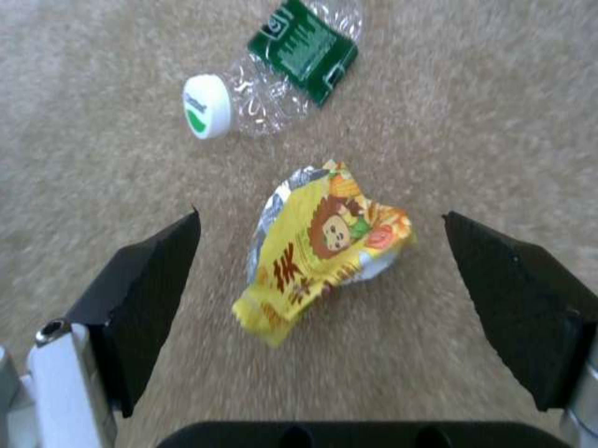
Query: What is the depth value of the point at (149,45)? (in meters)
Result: 0.314 meters
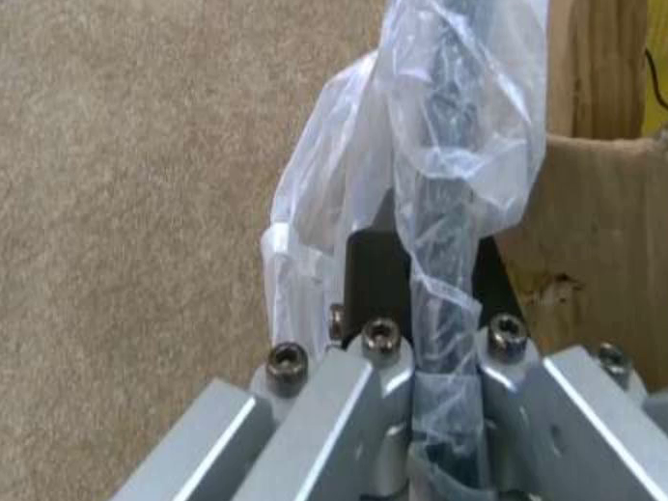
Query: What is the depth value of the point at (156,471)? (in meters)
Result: 0.073 meters
